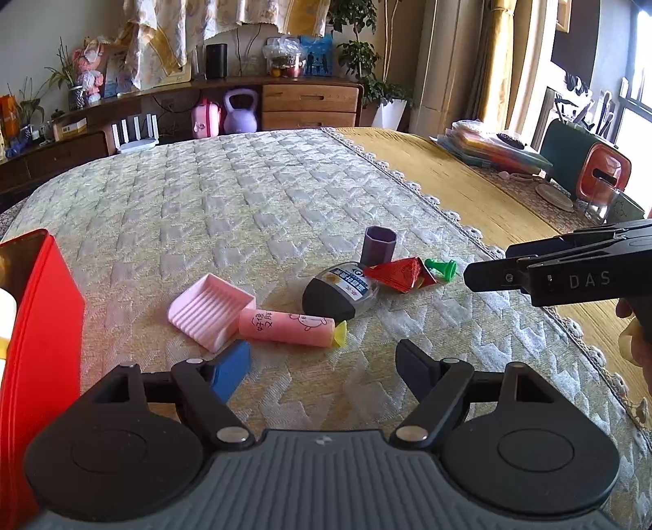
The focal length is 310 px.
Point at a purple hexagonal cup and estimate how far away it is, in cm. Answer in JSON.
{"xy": [380, 245], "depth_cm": 19.5}
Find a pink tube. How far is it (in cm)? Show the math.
Pixel: (285, 326)
Endpoints: (238, 322), (334, 333)
Size in the image = sqrt((334 - 238)**2 + (333 - 322)**2) = 97 px
Physical size ~ 5.3 cm
Distance from the camera = focal length * physical size / size in the image = 310 * 5.3 / 97 = 16.9 cm
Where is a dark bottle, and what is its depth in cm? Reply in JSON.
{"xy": [332, 296], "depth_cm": 18.3}
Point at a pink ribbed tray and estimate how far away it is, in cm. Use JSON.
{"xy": [208, 312], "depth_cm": 18.0}
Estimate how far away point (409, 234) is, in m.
0.270
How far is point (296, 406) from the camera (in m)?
0.142
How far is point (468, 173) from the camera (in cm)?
43.3
